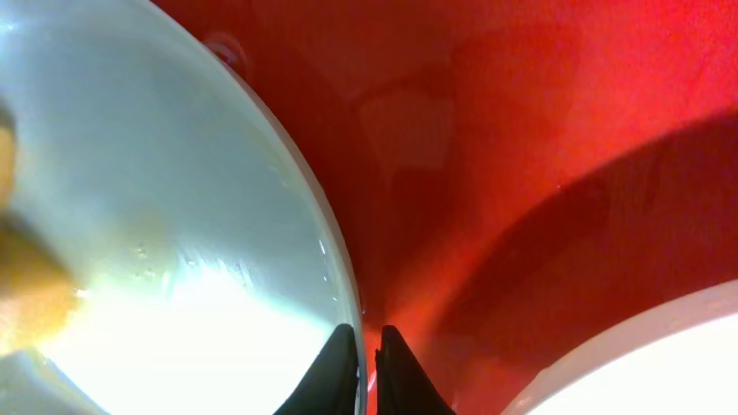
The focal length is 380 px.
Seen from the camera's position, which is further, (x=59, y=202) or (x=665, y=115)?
(x=59, y=202)

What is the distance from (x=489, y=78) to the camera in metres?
0.080

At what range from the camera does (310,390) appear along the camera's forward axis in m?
0.062

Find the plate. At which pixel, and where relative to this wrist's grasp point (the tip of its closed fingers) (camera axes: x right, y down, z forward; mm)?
(173, 231), offset (-60, -27, 21)

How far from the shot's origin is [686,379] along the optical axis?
0.078 meters

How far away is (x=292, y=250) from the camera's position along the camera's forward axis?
0.106 meters

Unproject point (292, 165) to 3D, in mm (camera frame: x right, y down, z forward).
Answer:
(-19, -11, 99)

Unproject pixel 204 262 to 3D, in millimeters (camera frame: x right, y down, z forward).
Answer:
(-50, 17, 116)

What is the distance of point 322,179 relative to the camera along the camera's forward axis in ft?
0.322

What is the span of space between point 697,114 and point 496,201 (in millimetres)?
40

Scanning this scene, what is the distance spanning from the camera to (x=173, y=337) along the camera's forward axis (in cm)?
12.7

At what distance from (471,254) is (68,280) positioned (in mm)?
141

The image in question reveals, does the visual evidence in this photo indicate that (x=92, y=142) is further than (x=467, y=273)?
Yes

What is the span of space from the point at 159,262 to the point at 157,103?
5.1 cm

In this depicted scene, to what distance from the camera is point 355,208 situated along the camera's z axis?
9.8 cm

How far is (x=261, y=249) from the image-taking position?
0.356ft

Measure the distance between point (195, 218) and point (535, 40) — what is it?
100mm

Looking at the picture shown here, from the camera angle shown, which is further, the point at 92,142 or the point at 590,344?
the point at 92,142
